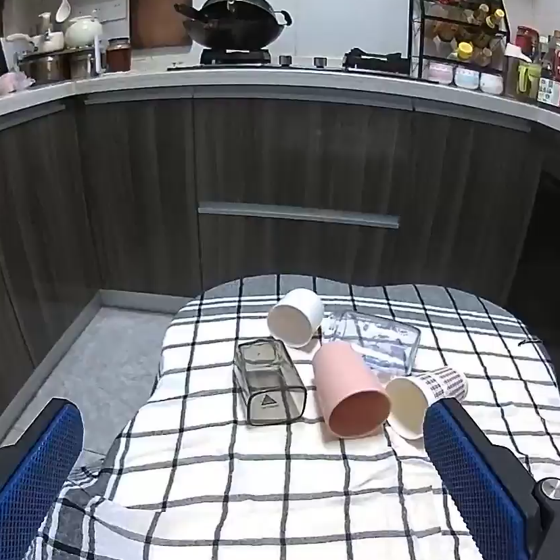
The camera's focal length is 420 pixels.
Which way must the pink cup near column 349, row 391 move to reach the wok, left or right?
Left
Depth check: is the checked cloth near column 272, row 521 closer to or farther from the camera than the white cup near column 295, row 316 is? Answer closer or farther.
Closer
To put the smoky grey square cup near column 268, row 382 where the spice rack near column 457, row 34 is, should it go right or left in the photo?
Right
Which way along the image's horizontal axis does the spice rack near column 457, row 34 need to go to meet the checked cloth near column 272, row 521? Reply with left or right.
Left
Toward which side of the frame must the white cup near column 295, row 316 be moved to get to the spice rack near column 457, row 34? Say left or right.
Right
